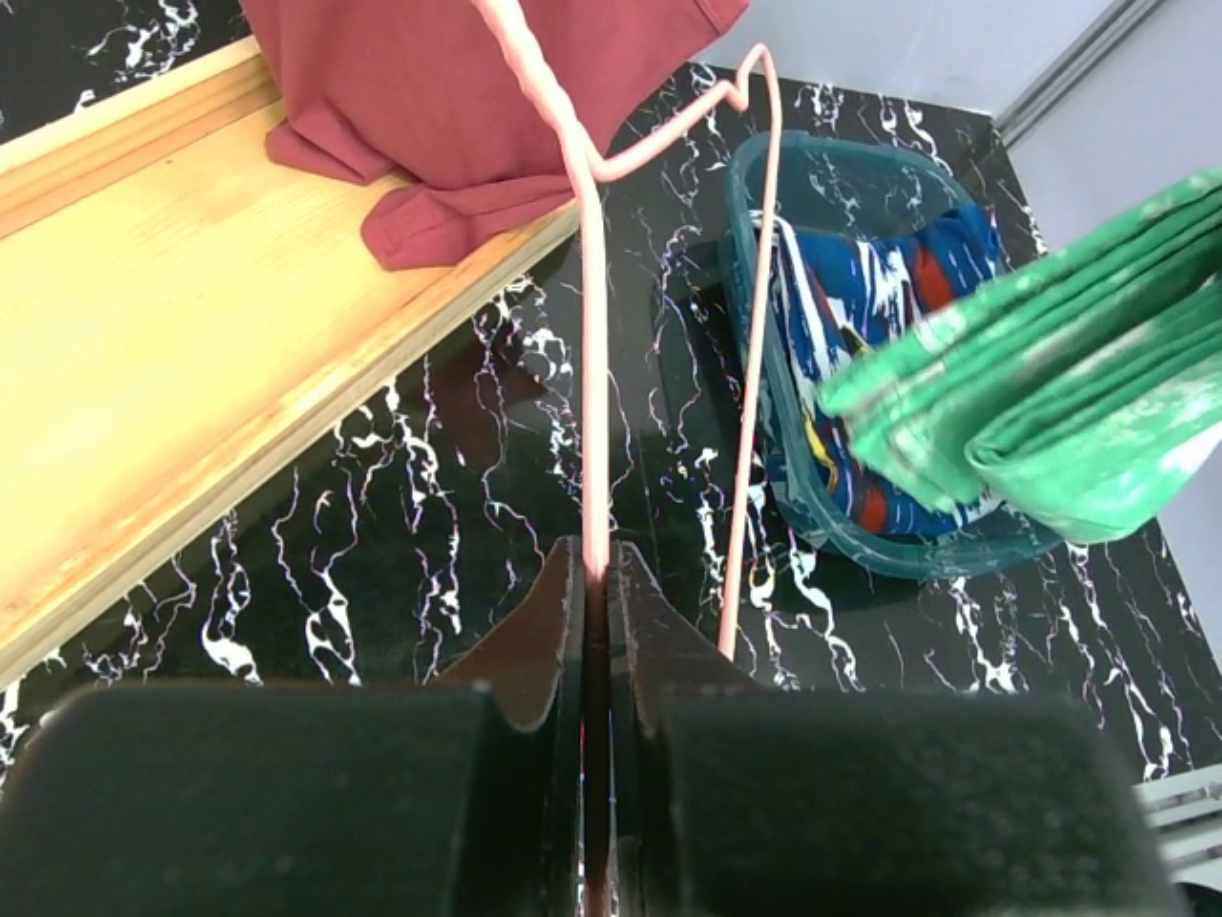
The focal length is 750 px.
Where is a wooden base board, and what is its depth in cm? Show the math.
Pixel: (201, 314)
Edges: (36, 136), (292, 455)
Apparent size = √((292 - 36)² + (455 - 136)²) = 409 px
Physical size ≈ 24.0 cm
Depth = focal length × physical size / apparent size = 750 × 24.0 / 409 = 44.0 cm
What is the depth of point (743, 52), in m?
0.730
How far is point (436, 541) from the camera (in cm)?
47.7
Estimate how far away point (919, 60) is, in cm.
76.8
